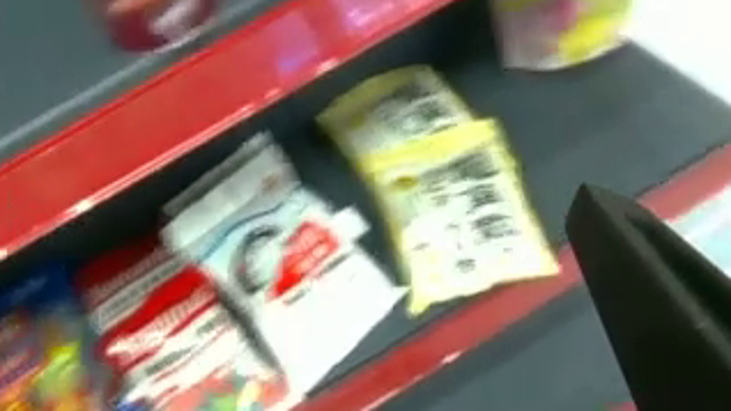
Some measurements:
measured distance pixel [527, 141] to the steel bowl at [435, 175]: Can't see any steel bowl.
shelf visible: Yes.
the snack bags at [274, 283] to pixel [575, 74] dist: 40.2 centimeters.
